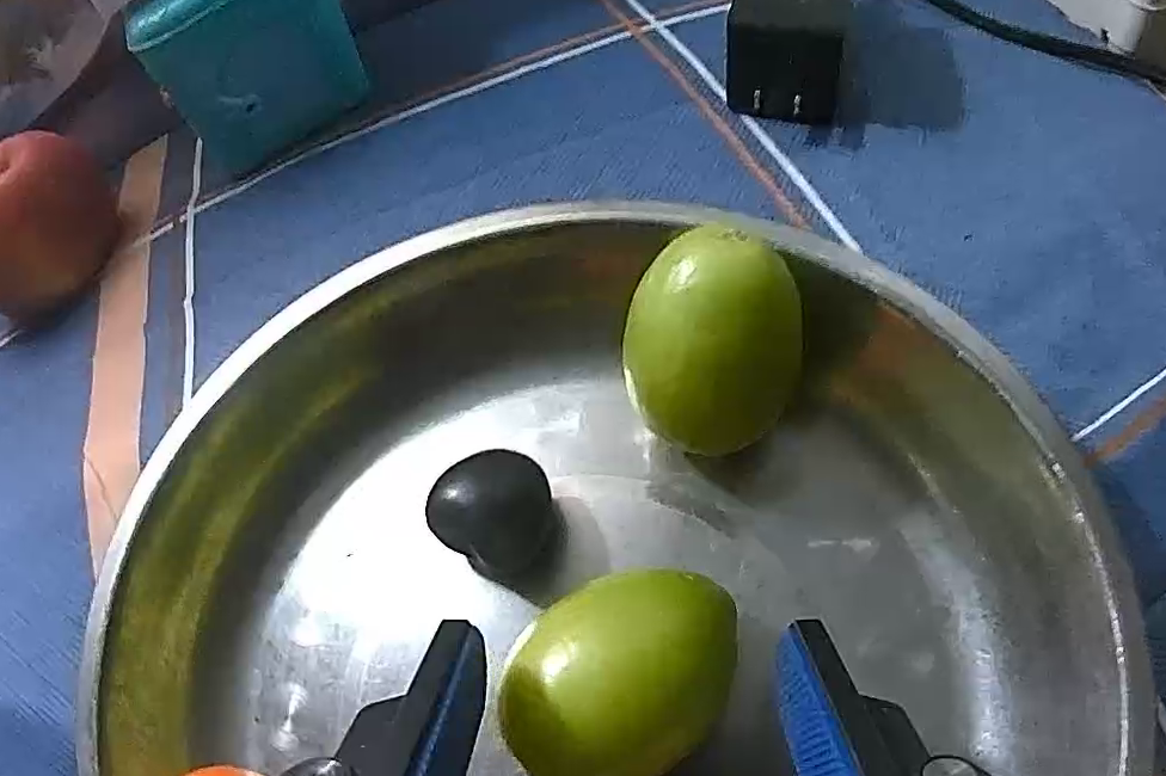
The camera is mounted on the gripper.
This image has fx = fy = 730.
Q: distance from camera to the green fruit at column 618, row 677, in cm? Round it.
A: 12 centimeters
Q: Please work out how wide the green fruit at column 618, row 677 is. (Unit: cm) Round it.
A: 5 centimeters
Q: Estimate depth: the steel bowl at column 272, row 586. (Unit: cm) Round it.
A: 18 centimeters
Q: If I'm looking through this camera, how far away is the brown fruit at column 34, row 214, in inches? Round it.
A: 8 inches
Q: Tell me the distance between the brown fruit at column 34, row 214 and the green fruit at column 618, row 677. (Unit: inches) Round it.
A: 11 inches
